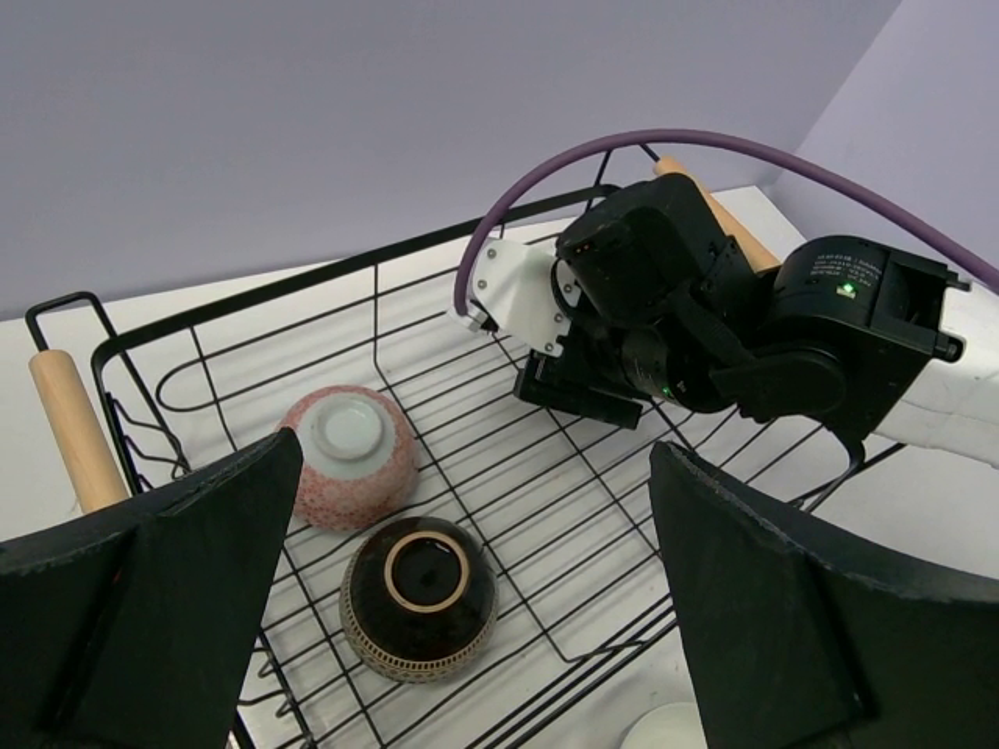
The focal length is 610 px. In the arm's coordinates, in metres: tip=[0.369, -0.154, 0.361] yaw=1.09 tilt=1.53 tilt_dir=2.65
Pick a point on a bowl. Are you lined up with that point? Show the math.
Bowl: pixel (417, 592)
Spot straight below the gripper: (386, 694)
Offset right in the image ≈ 0.009 m
Offset up in the image ≈ 0.045 m
Image right, in the arm's axes = (cos(yaw), sin(yaw)) = (cos(1.09), sin(1.09)) = (0.462, 0.887)
Image up, in the arm's axes = (-sin(yaw), cos(yaw)) = (-0.887, 0.462)
Move = offset right × image right + offset up × image up = 0.009 × (0.462, 0.887) + 0.045 × (-0.887, 0.462) = (-0.036, 0.029) m
Goal = tip + move = (0.369, -0.154) + (-0.036, 0.029) = (0.333, -0.125) m
Distance to move = √((-0.036)² + 0.029²) = 0.046 m
Lined up (within 0.02 m)? 0.046 ≥ 0.02, so no
